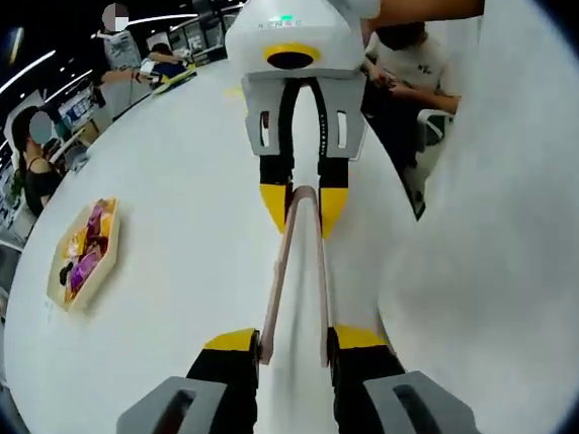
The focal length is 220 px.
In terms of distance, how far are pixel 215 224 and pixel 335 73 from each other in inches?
7.57

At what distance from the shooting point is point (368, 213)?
0.711ft

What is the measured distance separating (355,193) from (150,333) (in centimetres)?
26.8

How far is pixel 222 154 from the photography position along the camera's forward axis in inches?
12.75

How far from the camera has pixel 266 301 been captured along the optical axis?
0.560 feet

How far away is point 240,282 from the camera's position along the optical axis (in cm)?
18.5

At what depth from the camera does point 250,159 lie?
303 millimetres

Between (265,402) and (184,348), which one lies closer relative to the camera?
(265,402)

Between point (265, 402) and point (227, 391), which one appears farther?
point (265, 402)

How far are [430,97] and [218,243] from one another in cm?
108.9

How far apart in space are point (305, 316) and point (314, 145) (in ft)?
0.786

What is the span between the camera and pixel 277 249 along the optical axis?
0.666 ft

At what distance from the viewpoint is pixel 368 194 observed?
9.22 inches

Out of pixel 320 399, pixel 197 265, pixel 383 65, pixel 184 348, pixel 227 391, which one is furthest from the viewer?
pixel 383 65

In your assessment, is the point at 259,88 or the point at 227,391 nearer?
the point at 227,391

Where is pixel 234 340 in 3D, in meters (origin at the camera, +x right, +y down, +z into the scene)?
(-0.026, 0.058, 0.087)

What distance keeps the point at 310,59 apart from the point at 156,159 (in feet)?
1.295

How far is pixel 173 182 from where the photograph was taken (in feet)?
0.976

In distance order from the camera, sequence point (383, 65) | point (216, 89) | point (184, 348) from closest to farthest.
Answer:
point (184, 348), point (216, 89), point (383, 65)

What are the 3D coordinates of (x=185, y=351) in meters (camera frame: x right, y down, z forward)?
(-0.092, 0.117, 0.145)

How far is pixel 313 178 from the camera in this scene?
0.260m

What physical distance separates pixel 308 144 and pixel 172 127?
1.243ft

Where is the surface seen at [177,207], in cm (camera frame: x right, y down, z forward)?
(-14.9, -1.4, 25.9)
